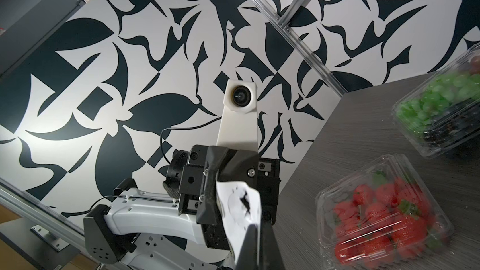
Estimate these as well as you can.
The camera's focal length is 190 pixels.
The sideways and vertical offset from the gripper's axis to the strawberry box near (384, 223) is 19.8 cm to the right and 18.6 cm down.
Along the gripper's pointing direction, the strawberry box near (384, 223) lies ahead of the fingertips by 15.0 cm.
